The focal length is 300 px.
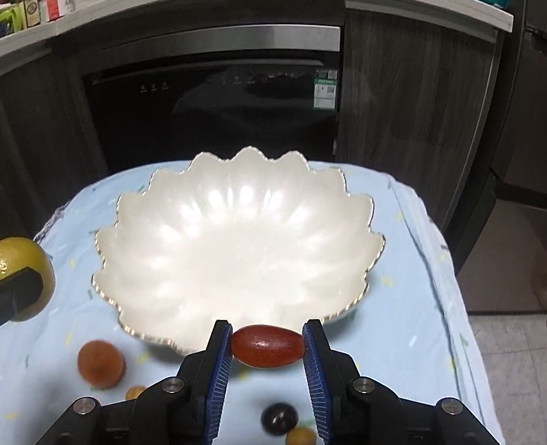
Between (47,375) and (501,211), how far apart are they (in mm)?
807

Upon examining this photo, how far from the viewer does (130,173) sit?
49.5 cm

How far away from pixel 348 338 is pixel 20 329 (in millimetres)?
371

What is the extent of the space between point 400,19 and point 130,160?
0.704m

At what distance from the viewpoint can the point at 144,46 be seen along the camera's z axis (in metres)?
0.512

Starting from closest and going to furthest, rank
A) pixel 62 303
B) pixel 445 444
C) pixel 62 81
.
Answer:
pixel 445 444 < pixel 62 303 < pixel 62 81

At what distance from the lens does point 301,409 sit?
20.7 centimetres

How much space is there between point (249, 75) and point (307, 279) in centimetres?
43.7

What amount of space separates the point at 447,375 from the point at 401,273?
127mm

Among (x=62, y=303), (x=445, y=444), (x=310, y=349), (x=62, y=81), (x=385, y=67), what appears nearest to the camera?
(x=445, y=444)

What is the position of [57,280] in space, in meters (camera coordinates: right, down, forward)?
(-0.275, 0.068, 0.306)

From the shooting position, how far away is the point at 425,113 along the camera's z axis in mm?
541

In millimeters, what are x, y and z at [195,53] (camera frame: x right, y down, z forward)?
(-153, -343, 522)

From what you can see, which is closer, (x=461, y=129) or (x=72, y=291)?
(x=72, y=291)

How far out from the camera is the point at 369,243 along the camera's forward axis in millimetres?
271

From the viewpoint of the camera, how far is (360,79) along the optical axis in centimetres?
52.3

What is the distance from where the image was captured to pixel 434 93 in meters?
0.508

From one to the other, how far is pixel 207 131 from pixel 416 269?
1.710 feet

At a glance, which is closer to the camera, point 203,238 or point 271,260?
point 271,260

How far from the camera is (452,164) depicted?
60.1 cm

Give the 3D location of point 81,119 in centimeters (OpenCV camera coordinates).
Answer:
(-49.0, -27.5, 62.8)

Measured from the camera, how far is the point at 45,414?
0.178m

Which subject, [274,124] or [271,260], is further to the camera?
[274,124]
